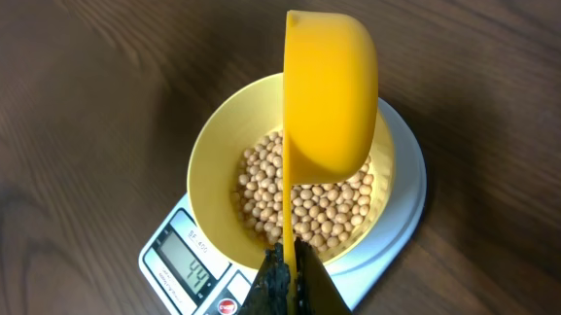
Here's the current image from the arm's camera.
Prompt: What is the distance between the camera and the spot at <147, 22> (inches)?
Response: 16.4in

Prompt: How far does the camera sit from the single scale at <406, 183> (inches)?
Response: 7.7in

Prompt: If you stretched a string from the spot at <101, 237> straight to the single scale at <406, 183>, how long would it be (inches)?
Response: 10.9in

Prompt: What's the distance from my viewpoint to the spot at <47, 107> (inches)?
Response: 16.1in

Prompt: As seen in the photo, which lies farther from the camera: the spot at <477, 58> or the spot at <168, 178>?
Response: the spot at <168, 178>

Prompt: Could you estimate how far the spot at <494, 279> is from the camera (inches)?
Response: 7.6in

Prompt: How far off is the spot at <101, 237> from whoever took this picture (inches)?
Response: 11.7in

